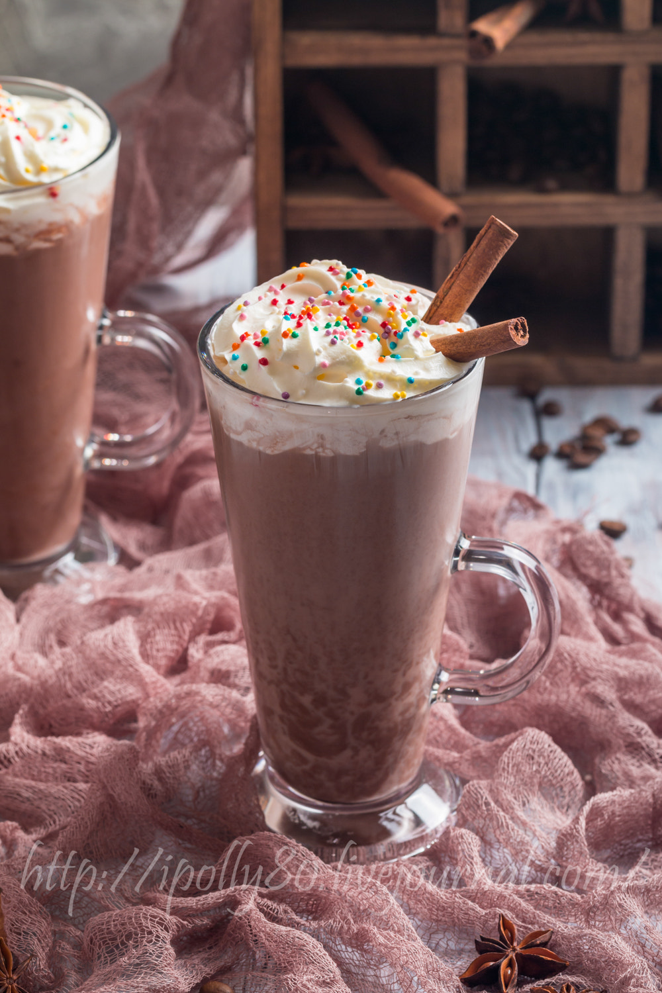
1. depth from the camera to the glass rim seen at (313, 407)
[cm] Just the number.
39.4
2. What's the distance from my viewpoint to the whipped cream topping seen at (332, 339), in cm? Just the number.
40.7
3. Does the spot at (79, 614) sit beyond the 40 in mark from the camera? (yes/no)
No.
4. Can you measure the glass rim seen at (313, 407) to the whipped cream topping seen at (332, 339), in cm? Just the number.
2.2
